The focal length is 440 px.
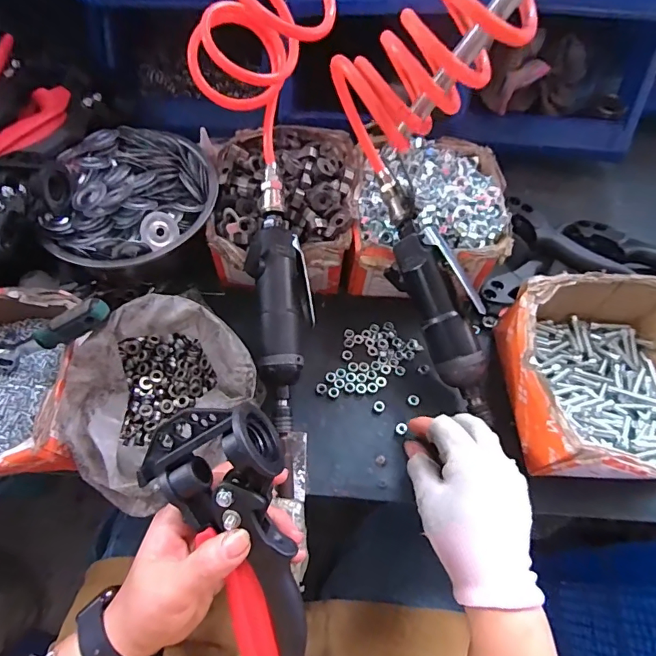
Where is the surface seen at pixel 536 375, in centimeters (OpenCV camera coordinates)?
(16.2, 3.9, 36.5)

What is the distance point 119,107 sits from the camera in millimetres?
490

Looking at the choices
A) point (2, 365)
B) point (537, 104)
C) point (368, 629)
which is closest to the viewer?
point (2, 365)

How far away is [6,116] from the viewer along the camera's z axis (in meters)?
0.448

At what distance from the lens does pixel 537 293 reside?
399 millimetres

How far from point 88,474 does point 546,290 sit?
0.407 m

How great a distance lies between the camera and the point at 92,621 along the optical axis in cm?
26.7

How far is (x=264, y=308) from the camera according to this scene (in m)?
0.378

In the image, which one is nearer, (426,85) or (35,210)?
(426,85)

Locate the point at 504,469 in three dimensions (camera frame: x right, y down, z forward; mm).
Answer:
(128, 106, 334)

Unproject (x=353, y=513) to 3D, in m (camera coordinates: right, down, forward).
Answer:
(0.030, 0.238, 0.551)

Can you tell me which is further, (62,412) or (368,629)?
(368,629)

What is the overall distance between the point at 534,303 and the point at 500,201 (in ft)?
0.373

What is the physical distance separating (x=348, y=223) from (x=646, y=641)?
23.94 inches

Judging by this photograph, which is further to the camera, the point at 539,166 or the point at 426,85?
the point at 539,166

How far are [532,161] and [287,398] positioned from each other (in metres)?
0.452

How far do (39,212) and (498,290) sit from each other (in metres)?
0.444

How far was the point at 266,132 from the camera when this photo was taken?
0.421m

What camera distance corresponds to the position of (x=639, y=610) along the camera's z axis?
1.839 ft

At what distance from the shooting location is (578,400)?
1.318ft

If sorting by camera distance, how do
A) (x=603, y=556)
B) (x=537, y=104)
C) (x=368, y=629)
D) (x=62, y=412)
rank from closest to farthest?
(x=62, y=412), (x=368, y=629), (x=537, y=104), (x=603, y=556)

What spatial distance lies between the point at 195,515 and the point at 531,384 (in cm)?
27.6

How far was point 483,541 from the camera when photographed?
1.001 feet
